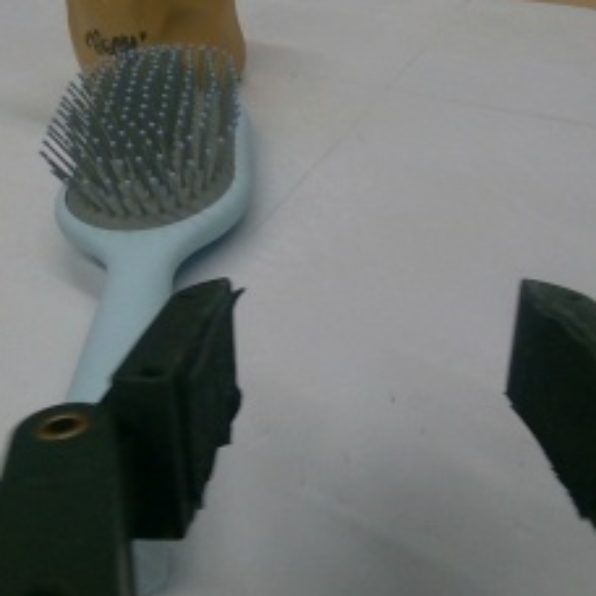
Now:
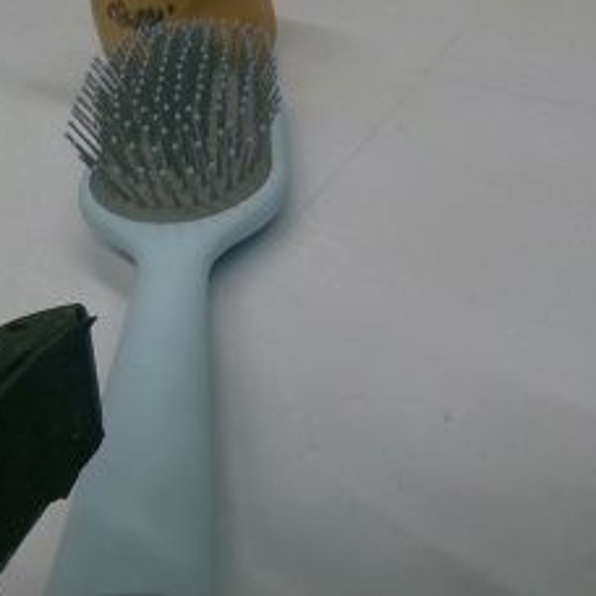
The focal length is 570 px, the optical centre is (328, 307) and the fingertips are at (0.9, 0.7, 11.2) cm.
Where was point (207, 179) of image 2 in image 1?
[171, 189]
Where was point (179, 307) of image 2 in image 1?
[142, 307]
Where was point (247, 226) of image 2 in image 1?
[209, 231]
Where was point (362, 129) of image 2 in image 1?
[324, 141]
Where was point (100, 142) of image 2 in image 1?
[74, 159]
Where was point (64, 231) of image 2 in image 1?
[41, 242]
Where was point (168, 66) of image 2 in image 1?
[135, 88]
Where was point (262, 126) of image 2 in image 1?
[221, 139]
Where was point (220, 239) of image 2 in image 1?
[184, 244]
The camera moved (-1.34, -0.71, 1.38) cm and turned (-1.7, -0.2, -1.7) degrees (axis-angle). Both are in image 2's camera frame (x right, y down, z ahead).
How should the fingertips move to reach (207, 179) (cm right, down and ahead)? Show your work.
Same point in image 1: (171, 189)
Lens distortion: small
Without the rotation = (171, 189) rotated by (1.7, 0.2, 1.7) degrees = (176, 167)
Disparity in x = 176 - 207 = -31 px
Pixels from centre = 176 - 328 = -152 px
Depth = (focal length * move right - pixels from centre * move ahead) / disparity = (570 * (-1.34) - (-152) * 1.38) / (-31) = (-763.8 - (-209.76)) / (-31) = -554.04 / (-31) = 17.9 cm
Right of the camera = (x - centre x) * depth / focal length = (207 - 328) * 17.9 / 570 = -3.8 cm
Down from the camera = (y - centre y) * depth / focal length = (179 - 307) * 17.9 / 570 = -4.0 cm
Offset = (right, down, depth) - fingertips = (-3.8, -4.0, 17.9) - (0.9, 0.7, 11.2) = (-4.7, -4.7, 6.7) cm
Would closing now pinch that exact spot? no
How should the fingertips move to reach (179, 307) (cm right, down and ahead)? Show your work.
Same point in image 1: (142, 307)
Lens distortion: small
Without the rotation = (142, 307) rotated by (1.7, 0.2, 1.7) degrees = (144, 285)
Disparity in x = 144 - 179 = -35 px
Pixels from centre = 144 - 328 = -184 px
Depth = (focal length * move right - pixels from centre * move ahead) / disparity = (570 * (-1.34) - (-184) * 1.38) / (-35) = (-763.8 - (-253.92)) / (-35) = -509.88 / (-35) = 14.6 cm
Right of the camera = (x - centre x) * depth / focal length = (179 - 328) * 14.6 / 570 = -3.8 cm
Down from the camera = (y - centre y) * depth / focal length = (307 - 307) * 14.6 / 570 = 0.0 cm
Offset = (right, down, depth) - fingertips = (-3.8, 0.0, 14.6) - (0.9, 0.7, 11.2) = (-4.7, -0.7, 3.4) cm
Would closing now pinch that exact spot? no
